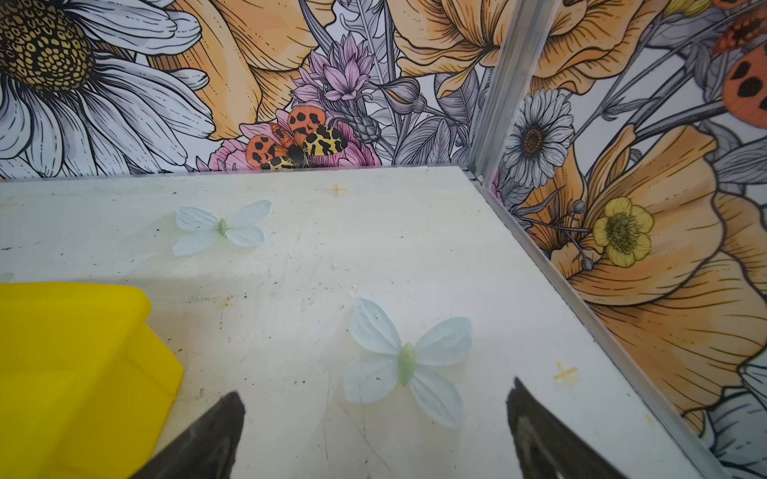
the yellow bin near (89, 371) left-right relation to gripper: left
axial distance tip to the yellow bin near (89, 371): 0.9 in
